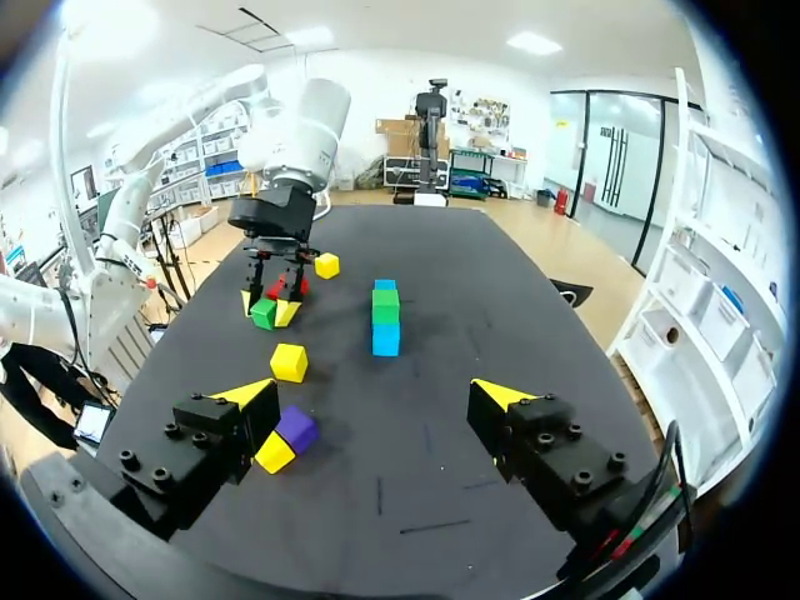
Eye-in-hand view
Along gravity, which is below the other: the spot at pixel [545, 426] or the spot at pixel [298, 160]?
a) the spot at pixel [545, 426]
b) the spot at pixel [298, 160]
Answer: a
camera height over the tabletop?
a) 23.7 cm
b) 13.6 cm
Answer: a
